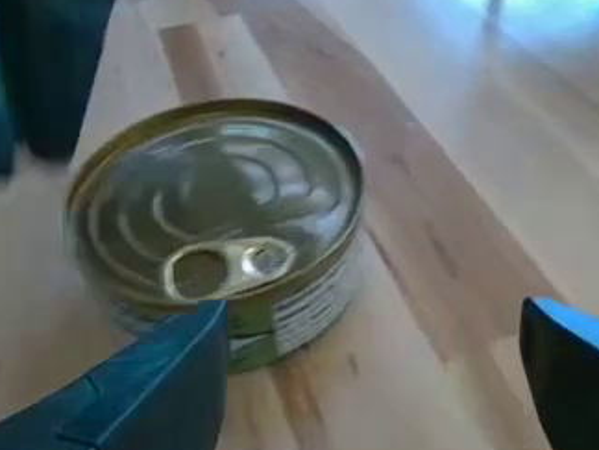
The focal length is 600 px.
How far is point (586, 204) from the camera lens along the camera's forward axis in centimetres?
20.1

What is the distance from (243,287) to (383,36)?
19.1 cm

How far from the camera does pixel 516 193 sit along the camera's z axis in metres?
0.21

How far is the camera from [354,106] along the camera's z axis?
25.2cm

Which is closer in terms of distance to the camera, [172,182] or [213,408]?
[213,408]

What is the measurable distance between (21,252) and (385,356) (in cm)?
12.7

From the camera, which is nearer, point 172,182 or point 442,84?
point 172,182

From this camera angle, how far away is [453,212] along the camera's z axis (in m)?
0.20

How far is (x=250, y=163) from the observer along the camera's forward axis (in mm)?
175

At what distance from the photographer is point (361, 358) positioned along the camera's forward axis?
0.17 m

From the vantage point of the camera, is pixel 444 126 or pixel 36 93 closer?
pixel 36 93

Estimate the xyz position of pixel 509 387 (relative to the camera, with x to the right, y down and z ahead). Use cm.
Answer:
(5.5, 4.3, 15.6)

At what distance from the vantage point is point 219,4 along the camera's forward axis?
1.088ft

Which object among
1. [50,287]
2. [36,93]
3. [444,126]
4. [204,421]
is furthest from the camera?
[444,126]

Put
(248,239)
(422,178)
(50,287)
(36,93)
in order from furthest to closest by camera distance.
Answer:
(422,178)
(50,287)
(248,239)
(36,93)

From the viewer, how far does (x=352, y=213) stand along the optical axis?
0.16 m

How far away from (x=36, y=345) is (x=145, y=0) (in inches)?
9.07

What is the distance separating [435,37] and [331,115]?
8.2 centimetres

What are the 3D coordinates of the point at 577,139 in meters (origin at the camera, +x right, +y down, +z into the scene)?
(0.108, -0.033, 0.226)

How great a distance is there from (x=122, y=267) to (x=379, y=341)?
0.238 ft

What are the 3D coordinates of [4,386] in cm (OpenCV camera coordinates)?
(-8.1, 4.4, 16.9)

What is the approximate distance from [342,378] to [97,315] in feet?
0.25

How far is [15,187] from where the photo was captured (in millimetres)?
231
